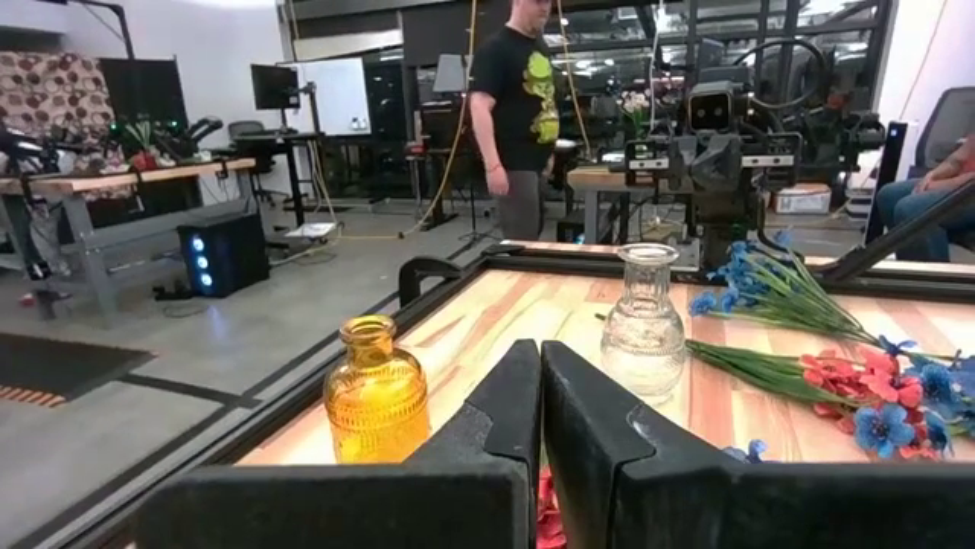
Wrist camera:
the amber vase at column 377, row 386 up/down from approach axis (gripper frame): 4 inches down
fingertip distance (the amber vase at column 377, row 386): 8 inches
